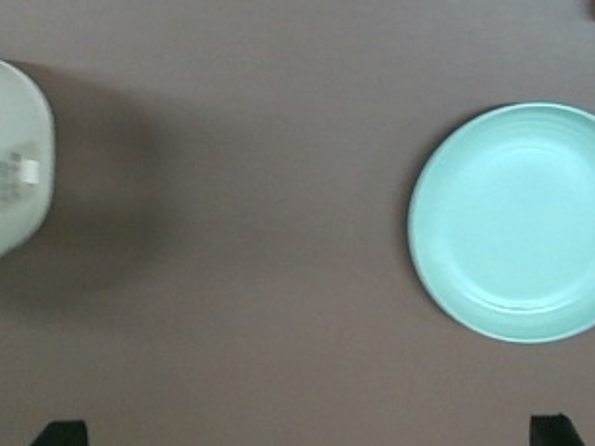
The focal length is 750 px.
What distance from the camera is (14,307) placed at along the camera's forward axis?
66.7 cm

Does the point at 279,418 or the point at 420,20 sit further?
the point at 279,418

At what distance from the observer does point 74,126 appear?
625mm

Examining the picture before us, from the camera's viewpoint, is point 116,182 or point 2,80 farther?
point 116,182

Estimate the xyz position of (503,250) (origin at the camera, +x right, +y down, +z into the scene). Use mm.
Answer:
(171, 22, 609)

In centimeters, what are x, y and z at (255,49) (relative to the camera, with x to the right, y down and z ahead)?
(-3.3, -14.1, 59.8)

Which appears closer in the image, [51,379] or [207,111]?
[207,111]

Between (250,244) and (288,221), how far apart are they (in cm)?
3.8

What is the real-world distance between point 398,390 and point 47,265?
0.319 meters

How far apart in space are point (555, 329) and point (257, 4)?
36.1cm

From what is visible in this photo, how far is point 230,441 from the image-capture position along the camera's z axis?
2.233 ft

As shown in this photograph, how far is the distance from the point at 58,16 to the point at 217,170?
0.178 metres

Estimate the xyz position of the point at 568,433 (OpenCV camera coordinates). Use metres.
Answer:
(0.048, 0.037, 0.130)

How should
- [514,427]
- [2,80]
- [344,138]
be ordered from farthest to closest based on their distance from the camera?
[514,427], [344,138], [2,80]

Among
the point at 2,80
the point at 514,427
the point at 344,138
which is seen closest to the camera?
the point at 2,80

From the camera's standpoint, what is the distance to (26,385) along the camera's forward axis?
0.683 m

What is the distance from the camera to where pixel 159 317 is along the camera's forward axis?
2.160 feet

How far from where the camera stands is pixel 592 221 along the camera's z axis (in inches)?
23.54

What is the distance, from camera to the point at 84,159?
0.631m

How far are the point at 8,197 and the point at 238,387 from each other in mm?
257

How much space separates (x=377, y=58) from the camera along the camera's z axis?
0.591 metres

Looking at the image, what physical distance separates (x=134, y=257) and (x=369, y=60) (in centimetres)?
25.8

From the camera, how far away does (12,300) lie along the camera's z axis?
0.666 meters
